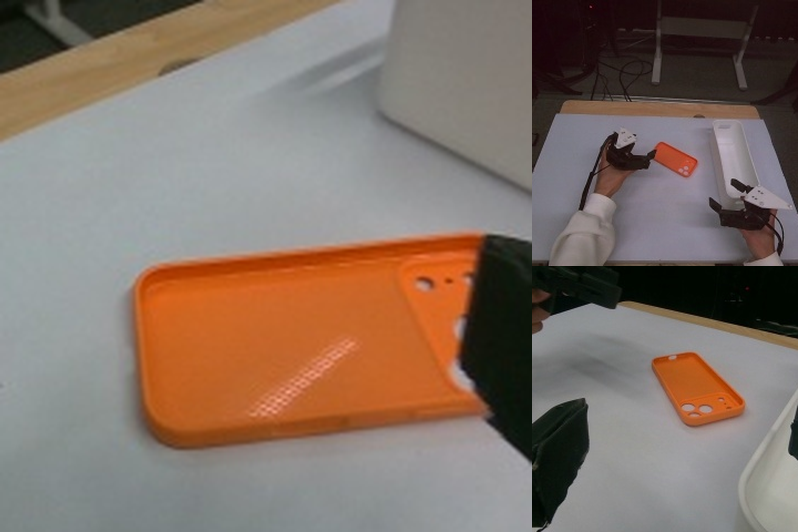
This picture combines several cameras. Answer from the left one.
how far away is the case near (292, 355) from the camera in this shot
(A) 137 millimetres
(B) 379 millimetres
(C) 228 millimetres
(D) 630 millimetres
C
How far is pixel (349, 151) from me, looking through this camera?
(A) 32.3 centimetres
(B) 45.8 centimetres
A
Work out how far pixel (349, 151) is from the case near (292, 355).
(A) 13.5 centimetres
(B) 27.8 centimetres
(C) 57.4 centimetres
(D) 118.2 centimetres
A
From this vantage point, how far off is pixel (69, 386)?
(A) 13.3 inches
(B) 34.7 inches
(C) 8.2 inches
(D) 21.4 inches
C
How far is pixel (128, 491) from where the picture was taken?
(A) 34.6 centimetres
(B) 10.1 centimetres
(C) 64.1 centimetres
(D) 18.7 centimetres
D
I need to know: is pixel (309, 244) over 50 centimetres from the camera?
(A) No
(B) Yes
A
